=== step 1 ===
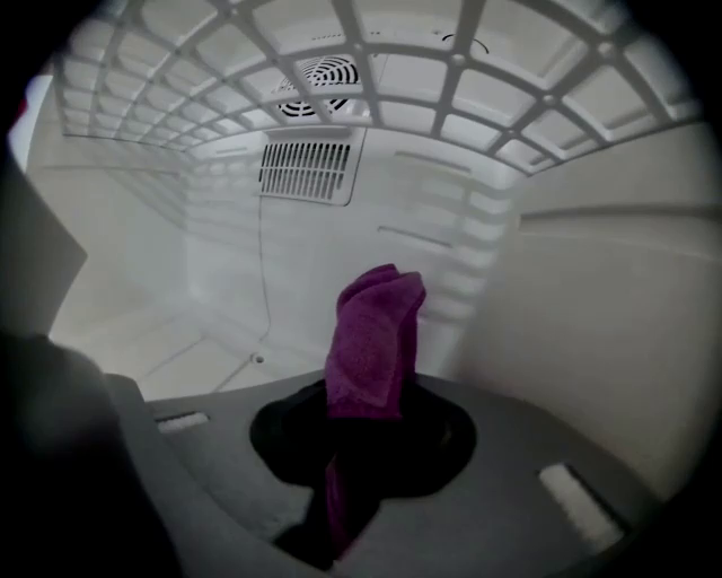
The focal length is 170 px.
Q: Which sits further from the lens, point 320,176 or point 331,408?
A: point 320,176
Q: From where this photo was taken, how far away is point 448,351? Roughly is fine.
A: I'd say 5 inches.
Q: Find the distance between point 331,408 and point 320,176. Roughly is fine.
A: Close to 6 inches.
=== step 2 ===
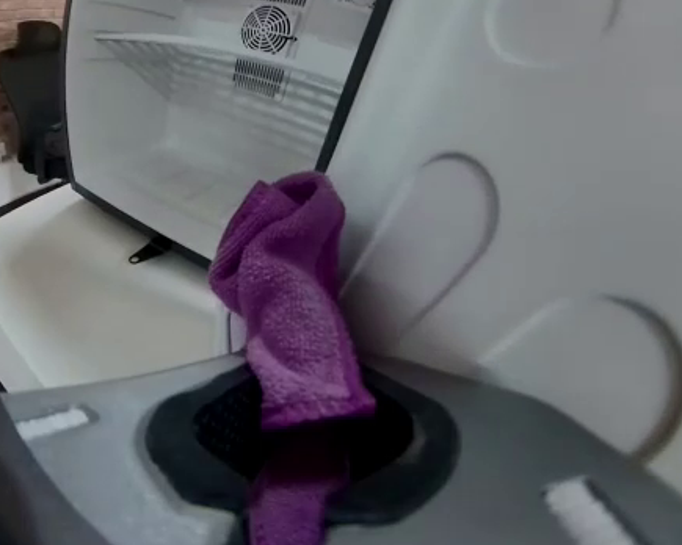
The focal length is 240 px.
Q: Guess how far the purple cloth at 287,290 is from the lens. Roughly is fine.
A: I'd estimate 4 inches.
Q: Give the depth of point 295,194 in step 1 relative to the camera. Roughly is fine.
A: I'd say 5 inches.
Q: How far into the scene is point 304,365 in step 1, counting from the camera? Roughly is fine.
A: That's 7 inches.
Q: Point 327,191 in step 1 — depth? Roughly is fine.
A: 5 inches from the camera.
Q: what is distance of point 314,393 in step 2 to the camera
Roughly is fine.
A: 3 inches, roughly.
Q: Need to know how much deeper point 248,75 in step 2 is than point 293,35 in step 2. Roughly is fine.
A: Close to 2 inches.
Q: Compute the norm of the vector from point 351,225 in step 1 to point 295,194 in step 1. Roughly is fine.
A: My estimate is 2 inches.
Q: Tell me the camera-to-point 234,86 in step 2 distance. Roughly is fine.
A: Looks like 11 inches.
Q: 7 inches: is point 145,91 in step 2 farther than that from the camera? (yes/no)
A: yes
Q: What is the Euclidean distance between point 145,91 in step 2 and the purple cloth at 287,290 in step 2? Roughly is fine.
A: Around 17 inches.
